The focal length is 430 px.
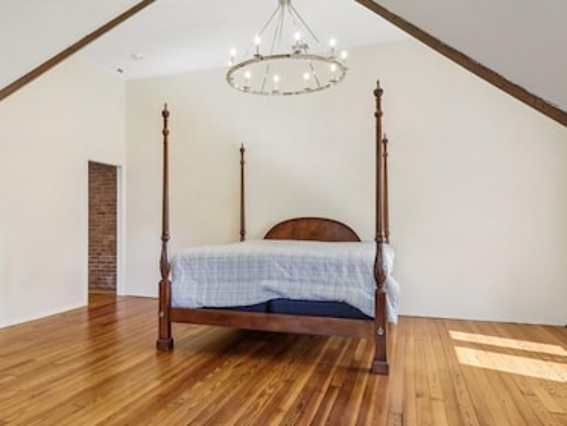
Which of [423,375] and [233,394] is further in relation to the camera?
[423,375]

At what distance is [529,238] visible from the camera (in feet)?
15.4

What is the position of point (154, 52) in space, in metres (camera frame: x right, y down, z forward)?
(-1.52, -1.88, 4.92)

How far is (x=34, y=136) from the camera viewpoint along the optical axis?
4.45m

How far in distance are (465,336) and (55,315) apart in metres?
4.27

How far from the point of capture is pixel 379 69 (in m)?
5.07

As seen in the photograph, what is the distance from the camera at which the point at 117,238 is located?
586 centimetres

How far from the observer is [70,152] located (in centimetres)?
497

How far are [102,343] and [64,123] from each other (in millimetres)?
2695

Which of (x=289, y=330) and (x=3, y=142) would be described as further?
(x=3, y=142)

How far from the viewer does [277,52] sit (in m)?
5.07

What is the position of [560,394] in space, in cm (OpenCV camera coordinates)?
(166, 110, 282)

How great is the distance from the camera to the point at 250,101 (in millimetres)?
5483

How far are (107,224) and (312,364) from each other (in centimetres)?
421

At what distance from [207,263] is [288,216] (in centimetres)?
193

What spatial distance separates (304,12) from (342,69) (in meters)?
0.95

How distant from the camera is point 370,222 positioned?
5045mm

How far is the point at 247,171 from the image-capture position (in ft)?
18.0

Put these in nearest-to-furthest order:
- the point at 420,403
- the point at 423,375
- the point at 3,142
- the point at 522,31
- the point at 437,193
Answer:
the point at 522,31 < the point at 420,403 < the point at 423,375 < the point at 3,142 < the point at 437,193

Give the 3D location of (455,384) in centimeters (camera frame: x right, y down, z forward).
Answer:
(110, 112, 296)

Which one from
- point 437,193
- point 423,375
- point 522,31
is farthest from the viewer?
point 437,193

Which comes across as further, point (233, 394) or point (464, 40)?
point (233, 394)

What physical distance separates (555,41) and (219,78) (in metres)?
4.67
